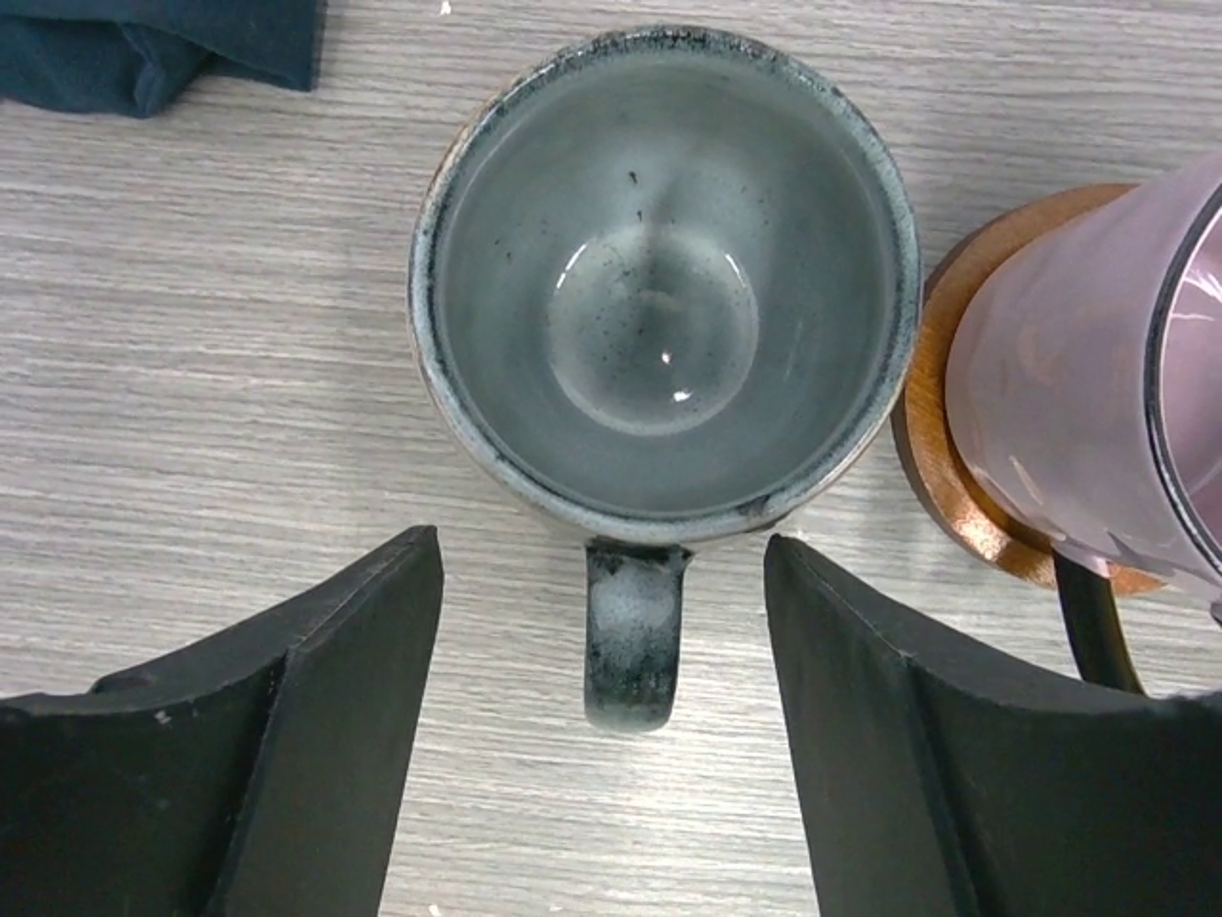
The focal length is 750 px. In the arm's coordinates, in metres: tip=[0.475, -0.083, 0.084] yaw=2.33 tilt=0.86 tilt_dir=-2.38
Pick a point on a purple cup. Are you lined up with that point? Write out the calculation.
Purple cup: at (1098, 383)
Spot straight below the gripper: (600, 547)
Error right in the image ~ 0.083 m
Error up in the image ~ 0.032 m
Image right, in the arm's axes = (cos(yaw), sin(yaw)) = (cos(2.33), sin(2.33)) = (-0.688, 0.725)
Image up, in the arm's axes = (-sin(yaw), cos(yaw)) = (-0.725, -0.688)
Move = error right * image right + error up * image up = 0.083 * (-0.688, 0.725) + 0.032 * (-0.725, -0.688) = (-0.080, 0.038) m
Goal = tip + move = (0.475, -0.083) + (-0.080, 0.038) = (0.395, -0.045) m
Distance to move = sqrt((-0.080)**2 + 0.038**2) = 0.089 m
Lined up (within 0.02 m)? 0.089 >= 0.02, so no
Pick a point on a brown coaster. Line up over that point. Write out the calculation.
Brown coaster: at (946, 440)
Spot straight below the gripper: (600, 547)
Error right in the image ~ 0.091 m
Error up in the image ~ 0.023 m
Image right, in the arm's axes = (cos(yaw), sin(yaw)) = (cos(2.33), sin(2.33)) = (-0.688, 0.725)
Image up, in the arm's axes = (-sin(yaw), cos(yaw)) = (-0.725, -0.688)
Move = error right * image right + error up * image up = 0.091 * (-0.688, 0.725) + 0.023 * (-0.725, -0.688) = (-0.079, 0.050) m
Goal = tip + move = (0.475, -0.083) + (-0.079, 0.050) = (0.396, -0.033) m
Distance to move = sqrt((-0.079)**2 + 0.050**2) = 0.093 m
Lined up already (within 0.02 m)? 0.093 >= 0.02, so no
